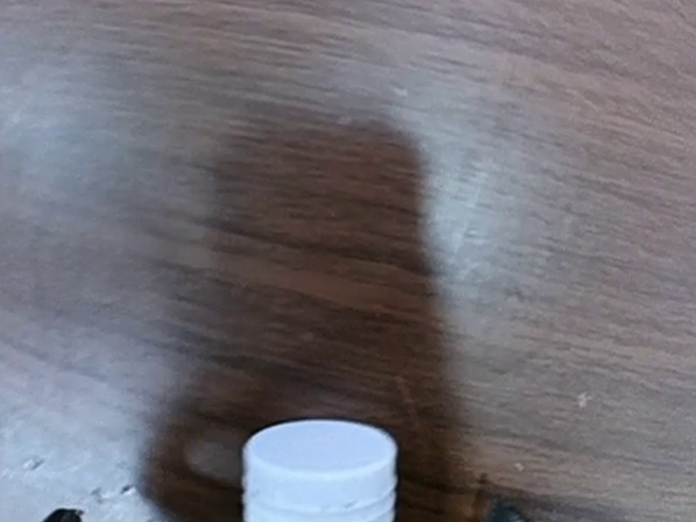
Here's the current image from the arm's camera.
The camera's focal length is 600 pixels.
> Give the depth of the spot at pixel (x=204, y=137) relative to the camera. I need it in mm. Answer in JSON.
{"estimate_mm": 102}
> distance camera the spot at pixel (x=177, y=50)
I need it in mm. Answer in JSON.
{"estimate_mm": 101}
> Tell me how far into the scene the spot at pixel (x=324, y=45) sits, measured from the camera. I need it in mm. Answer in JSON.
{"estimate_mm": 100}
